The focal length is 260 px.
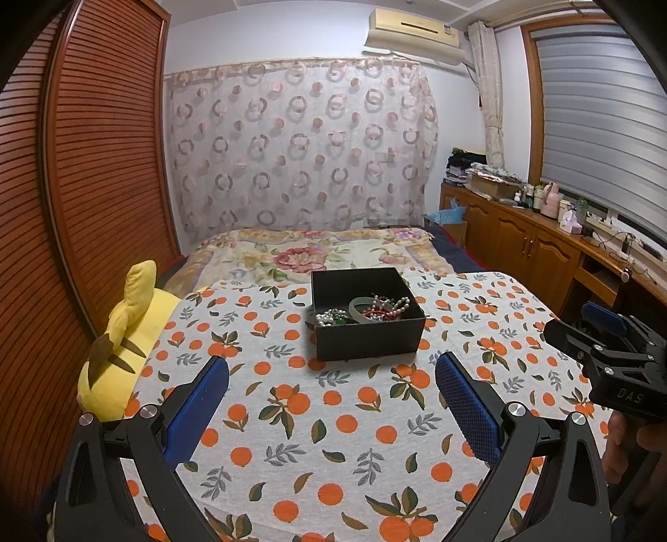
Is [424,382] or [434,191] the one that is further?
[434,191]

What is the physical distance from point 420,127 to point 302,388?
2301 millimetres

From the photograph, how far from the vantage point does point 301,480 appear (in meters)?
0.165

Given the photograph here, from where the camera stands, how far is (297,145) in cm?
190.4

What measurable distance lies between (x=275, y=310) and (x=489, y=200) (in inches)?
70.04

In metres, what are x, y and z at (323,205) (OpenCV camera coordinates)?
(-0.087, -0.563, 2.159)

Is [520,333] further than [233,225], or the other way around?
[233,225]

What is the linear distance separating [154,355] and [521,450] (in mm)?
389

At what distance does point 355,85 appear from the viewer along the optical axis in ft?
5.643

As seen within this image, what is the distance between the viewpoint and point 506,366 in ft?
0.878

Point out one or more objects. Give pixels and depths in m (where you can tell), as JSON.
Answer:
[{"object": "floral bed", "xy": [316, 250], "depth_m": 1.318}, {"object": "yellow plush toy", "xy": [120, 342], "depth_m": 0.370}, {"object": "black box", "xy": [367, 317]}, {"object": "table", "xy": [333, 438], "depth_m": 0.205}, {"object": "wooden cabinet", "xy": [521, 242], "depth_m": 1.307}]

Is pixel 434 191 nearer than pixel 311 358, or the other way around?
pixel 311 358

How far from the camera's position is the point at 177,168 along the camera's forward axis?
1.786 meters

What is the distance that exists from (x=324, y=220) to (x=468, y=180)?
130.7cm

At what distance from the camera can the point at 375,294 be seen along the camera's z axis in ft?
1.299

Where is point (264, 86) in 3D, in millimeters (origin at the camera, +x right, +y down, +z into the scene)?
(-551, -1493, 1632)

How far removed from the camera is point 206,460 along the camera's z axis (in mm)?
170

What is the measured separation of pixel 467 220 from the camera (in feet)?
6.109
